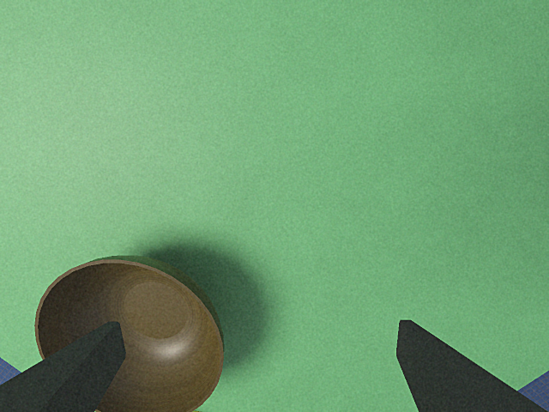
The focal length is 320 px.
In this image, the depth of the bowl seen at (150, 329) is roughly 33.7 centimetres.
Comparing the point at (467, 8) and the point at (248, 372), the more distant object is the point at (248, 372).
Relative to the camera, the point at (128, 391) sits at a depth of 31.9 centimetres.
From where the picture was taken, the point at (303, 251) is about 30.5 centimetres away.
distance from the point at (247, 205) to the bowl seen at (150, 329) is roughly 17.5 centimetres
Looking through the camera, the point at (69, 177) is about 30.1 centimetres away.
